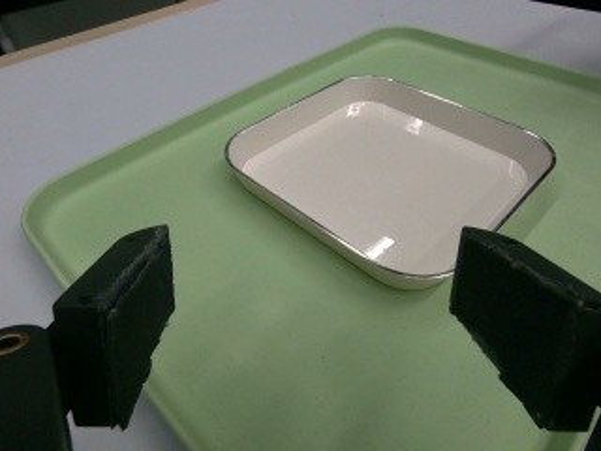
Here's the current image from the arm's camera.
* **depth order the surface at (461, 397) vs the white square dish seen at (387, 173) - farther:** white square dish seen at (387, 173)
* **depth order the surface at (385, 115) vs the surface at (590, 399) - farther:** surface at (385, 115)
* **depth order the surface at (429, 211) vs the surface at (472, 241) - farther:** surface at (429, 211)
